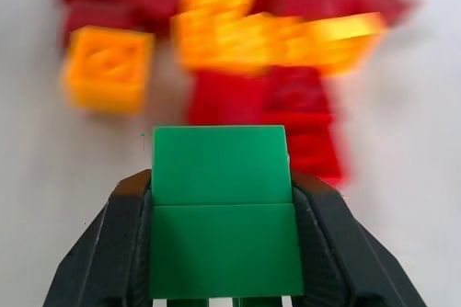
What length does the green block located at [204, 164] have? 0.032 m
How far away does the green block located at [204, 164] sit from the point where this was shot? 0.085 m
